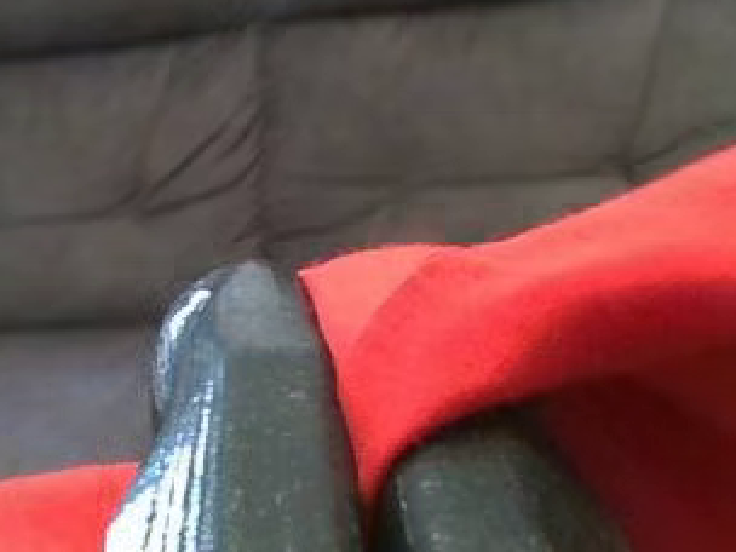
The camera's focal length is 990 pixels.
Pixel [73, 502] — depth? ~9.8 cm
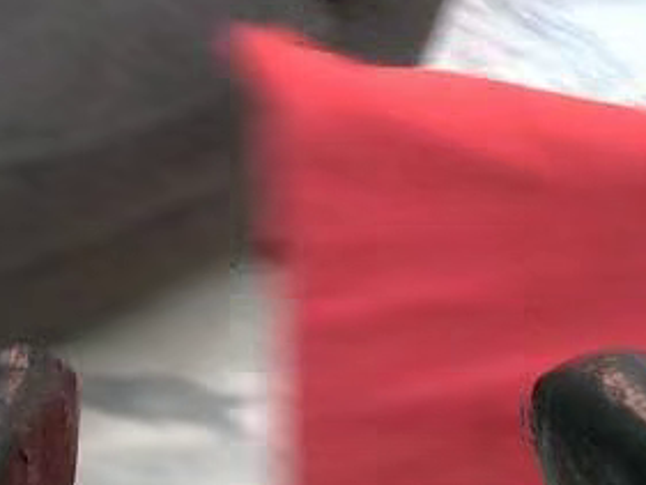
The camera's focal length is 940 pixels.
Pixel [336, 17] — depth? ~95.8 cm
